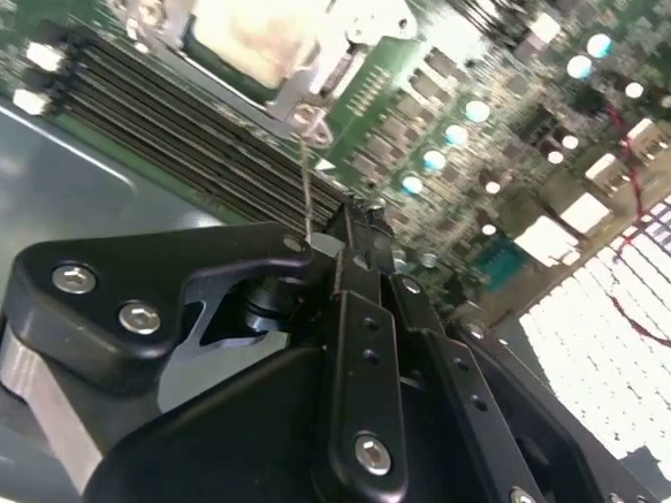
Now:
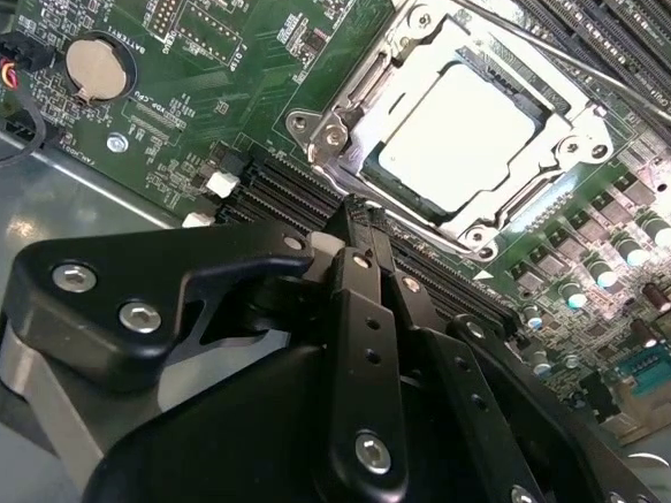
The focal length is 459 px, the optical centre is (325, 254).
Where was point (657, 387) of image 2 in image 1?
[506, 279]
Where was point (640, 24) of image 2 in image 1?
out of view
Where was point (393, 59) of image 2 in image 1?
out of view
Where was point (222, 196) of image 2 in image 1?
[48, 70]
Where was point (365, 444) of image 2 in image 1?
on the gripper
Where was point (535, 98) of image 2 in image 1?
out of view
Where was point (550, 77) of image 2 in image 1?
out of view
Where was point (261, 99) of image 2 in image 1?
out of view
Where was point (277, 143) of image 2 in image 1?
[105, 24]
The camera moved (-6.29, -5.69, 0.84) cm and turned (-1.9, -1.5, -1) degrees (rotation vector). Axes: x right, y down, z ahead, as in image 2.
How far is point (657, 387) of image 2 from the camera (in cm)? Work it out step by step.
Match in image 1: (506, 279)
Lens distortion: small
With the camera's turn undone = (506, 279) rotated by (1.9, 1.5, 1) degrees = (519, 267)
Parallax in x = 519 - 657 = -138 px
Pixels from centre = 519 - 325 = 194 px
Depth = (focal length * move right - pixels from centre * move ahead) / parallax = (459 * (-6.29) - 194 * 0.84) / (-138) = (-2887.11 - 162.96) / (-138) = -3050.07 / (-138) = 22.1 cm
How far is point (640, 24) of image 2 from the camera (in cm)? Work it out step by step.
Match in image 1: out of view, so can't triangulate
Estimated depth: about 13.9 cm
